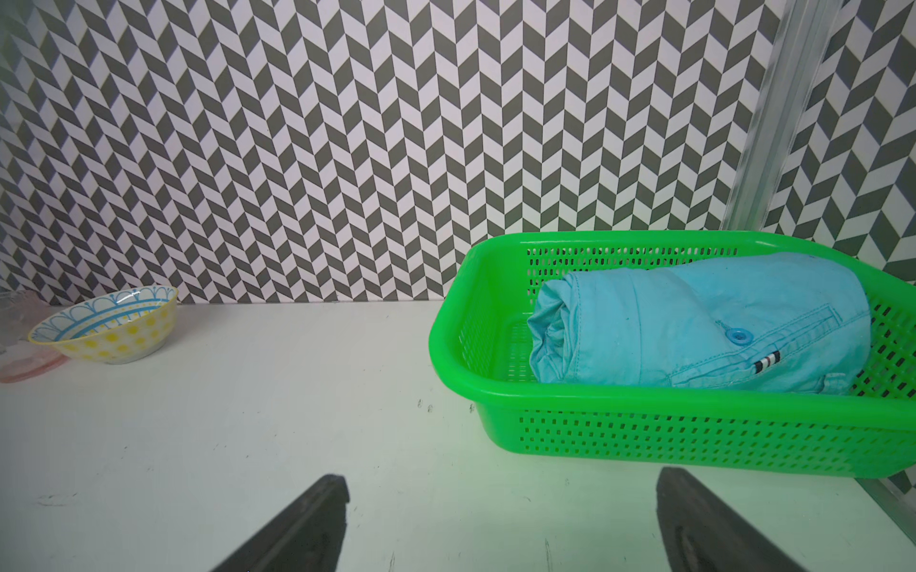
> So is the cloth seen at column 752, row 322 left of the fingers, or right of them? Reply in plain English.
In this image, the cloth sits on the gripper's right.
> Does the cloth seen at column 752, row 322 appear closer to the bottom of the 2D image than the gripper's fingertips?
Nope.
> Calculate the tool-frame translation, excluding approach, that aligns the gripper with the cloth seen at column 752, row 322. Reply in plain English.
To center the cloth seen at column 752, row 322 on the tool axis, the gripper moves 7.8 inches right and 1.3 inches down.
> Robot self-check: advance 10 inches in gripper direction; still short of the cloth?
Nope.
